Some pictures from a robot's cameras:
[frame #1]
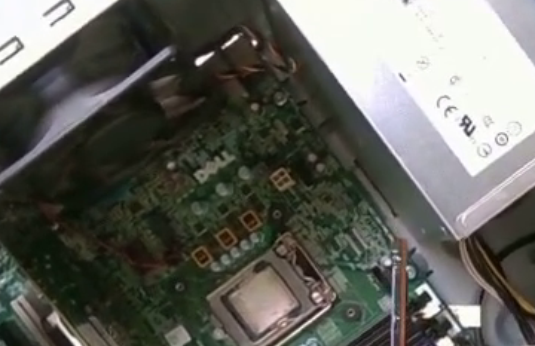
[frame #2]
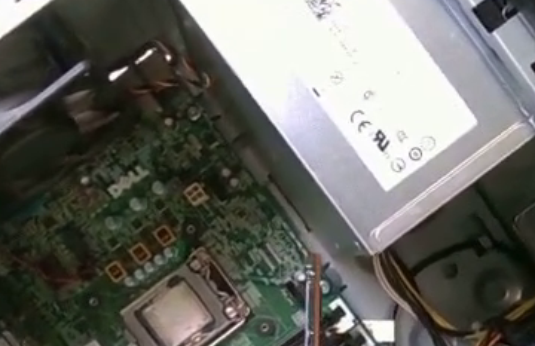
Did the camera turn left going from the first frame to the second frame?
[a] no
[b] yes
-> a
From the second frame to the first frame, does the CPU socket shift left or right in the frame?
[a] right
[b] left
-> a
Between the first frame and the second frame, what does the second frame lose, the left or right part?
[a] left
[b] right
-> a
